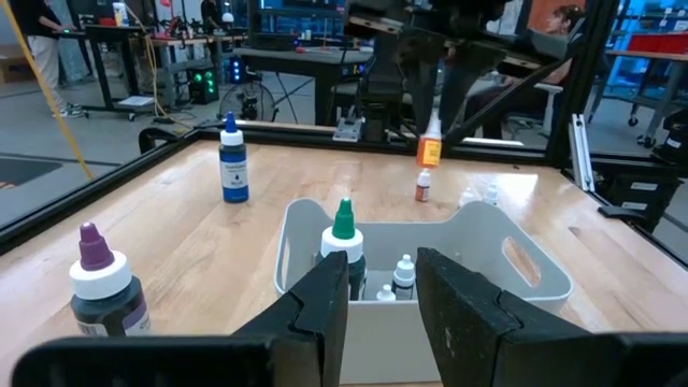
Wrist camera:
Sideways adjustment for the blue bottle located at (x=232, y=148)? Tell me briefly.
=> Approximately 15.3 cm left.
In the image from the wrist camera, what shift lines the gripper up on the purple-capped bottle located at (x=109, y=301)? Answer in a sentence.
=> 13.8 cm left and 6.1 cm down should do it.
If we only count the gripper's forward direction, how far is the purple-capped bottle located at (x=109, y=301) from the fingertips? Tell me briefly.
=> Estimated 5.8 cm.
How far is the blue bottle located at (x=232, y=148) beyond where the jaws currently end, along the gripper axis? Tell me briefly.
=> 32.8 cm more.
